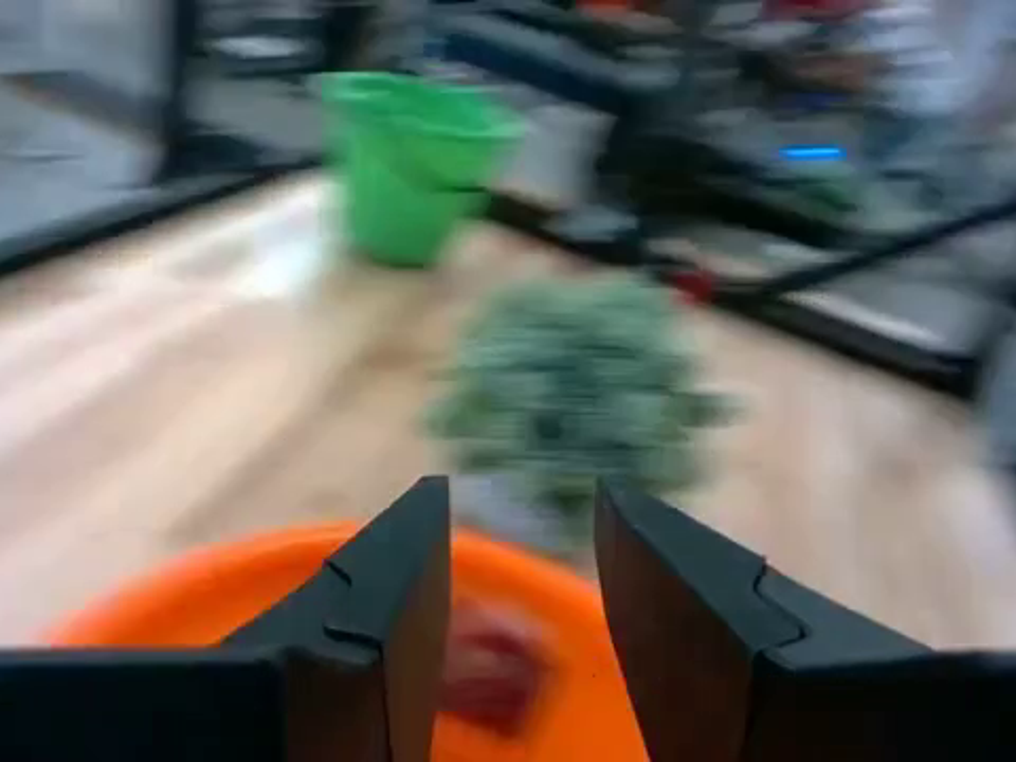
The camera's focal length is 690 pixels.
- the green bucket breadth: 5.3 inches
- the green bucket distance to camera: 20.5 inches
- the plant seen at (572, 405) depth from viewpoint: 11.6 inches
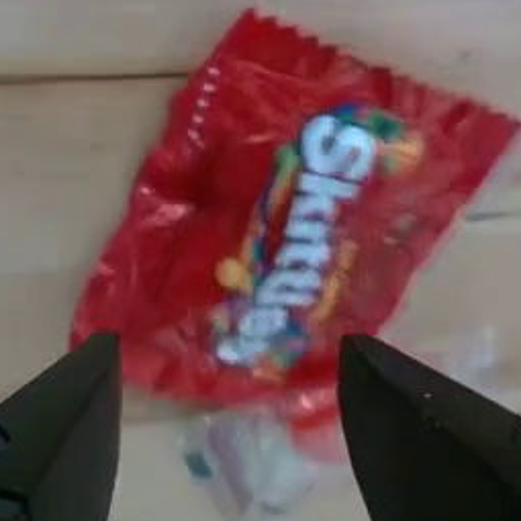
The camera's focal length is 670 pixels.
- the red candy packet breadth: 2.5 inches
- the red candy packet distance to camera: 5.0 inches
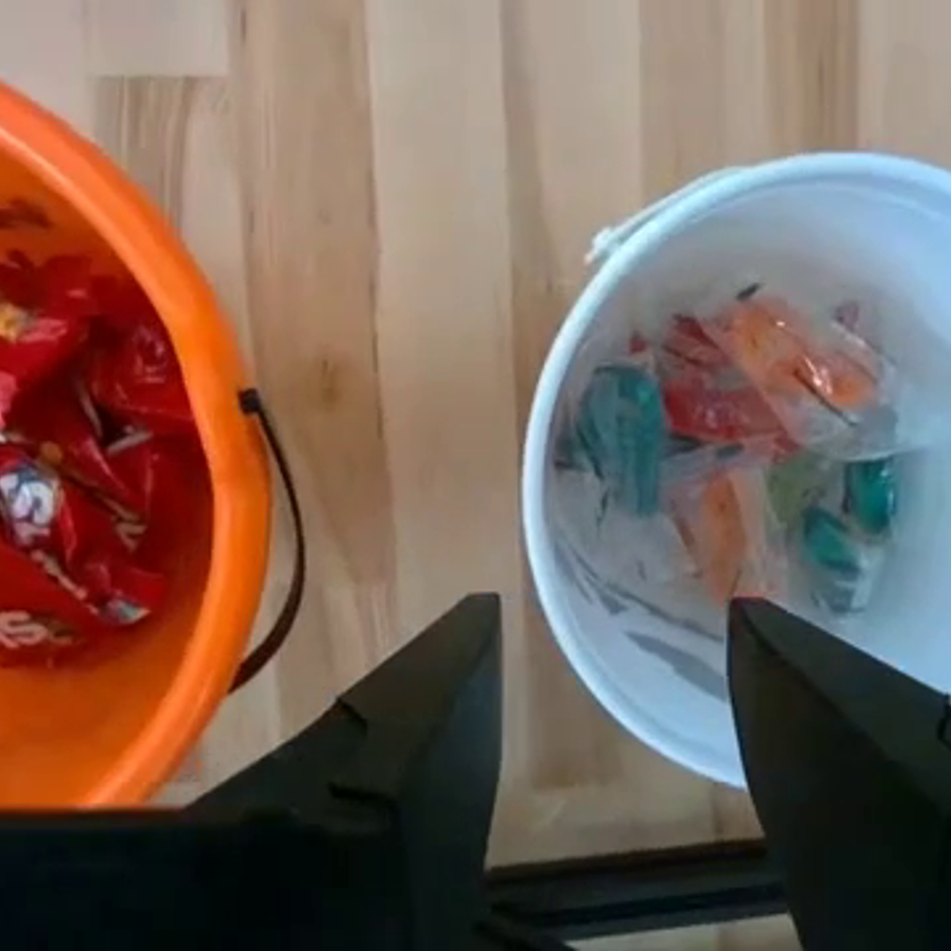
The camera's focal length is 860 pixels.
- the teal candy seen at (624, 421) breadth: 1.1 inches
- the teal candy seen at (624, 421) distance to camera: 10.0 inches
